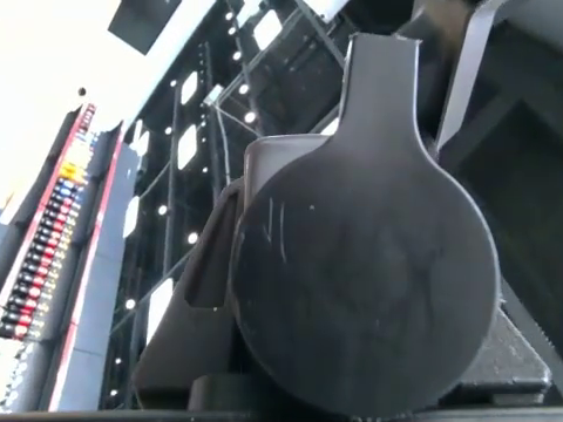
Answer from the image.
<question>Find the depth of point (x=8, y=189). (in inches) Digits only.</question>
<answer>30.9</answer>
<question>What's the camera depth reading for point (x=443, y=53), in inches? Digits only.</question>
<answer>7.6</answer>
<question>How far is point (x=443, y=53) away from point (x=463, y=26), in inches? Digits only.</question>
<answer>0.6</answer>
<question>Estimate how far from the lens point (x=456, y=50) is. (in inches) Digits only.</question>
<answer>7.4</answer>
<question>What's the camera depth reading for point (x=438, y=103), in inches? Digits only.</question>
<answer>8.2</answer>
<question>Tell me the distance between the camera and point (x=460, y=95). (in inches) Digits only.</question>
<answer>8.2</answer>
<question>Tell me if point (x=463, y=26) is nearer to the camera than 10 inches. Return a boolean.</question>
<answer>True</answer>
